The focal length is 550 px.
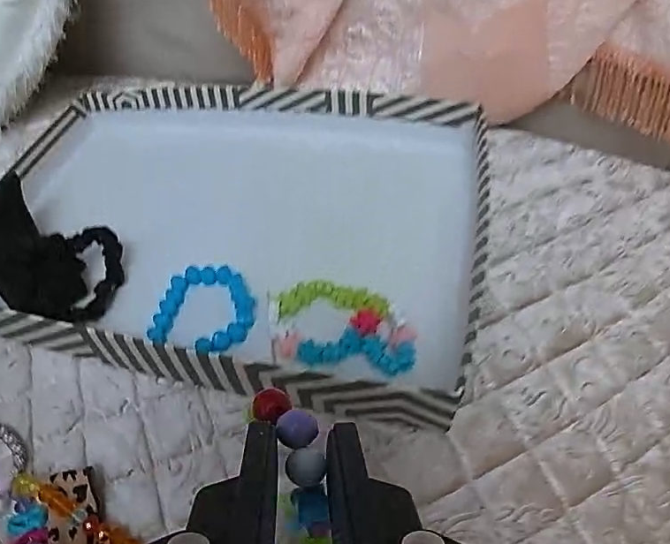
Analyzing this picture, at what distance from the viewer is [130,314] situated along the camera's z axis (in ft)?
0.948

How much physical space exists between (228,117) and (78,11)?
0.295m

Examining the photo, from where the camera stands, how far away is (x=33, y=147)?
14.42 inches

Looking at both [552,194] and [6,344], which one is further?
[552,194]

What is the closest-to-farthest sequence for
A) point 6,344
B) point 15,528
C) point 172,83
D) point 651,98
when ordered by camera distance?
point 15,528, point 6,344, point 651,98, point 172,83

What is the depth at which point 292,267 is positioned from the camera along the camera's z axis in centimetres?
30.5

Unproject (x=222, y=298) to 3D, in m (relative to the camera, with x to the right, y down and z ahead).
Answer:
(-0.061, 0.014, 0.293)

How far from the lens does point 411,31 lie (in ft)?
1.248

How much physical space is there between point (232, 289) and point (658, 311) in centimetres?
24.5

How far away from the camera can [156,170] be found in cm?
38.0

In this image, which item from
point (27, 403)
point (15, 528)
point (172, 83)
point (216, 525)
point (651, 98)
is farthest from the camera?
point (172, 83)

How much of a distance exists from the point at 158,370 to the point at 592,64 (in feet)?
1.101

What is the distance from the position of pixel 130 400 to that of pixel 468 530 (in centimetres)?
17.2

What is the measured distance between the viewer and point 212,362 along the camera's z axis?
0.756ft

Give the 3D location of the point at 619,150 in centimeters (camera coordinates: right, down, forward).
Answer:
(22.0, -9.5, 37.3)

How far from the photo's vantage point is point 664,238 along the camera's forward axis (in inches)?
12.37

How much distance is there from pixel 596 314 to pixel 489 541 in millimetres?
142

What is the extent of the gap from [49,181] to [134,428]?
0.242 meters

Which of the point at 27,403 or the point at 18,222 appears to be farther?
the point at 18,222

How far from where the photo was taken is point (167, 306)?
0.284 meters

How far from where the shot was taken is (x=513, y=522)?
0.205m

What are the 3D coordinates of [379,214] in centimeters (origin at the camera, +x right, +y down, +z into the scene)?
(2.7, -3.5, 33.3)

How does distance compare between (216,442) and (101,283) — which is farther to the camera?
(101,283)
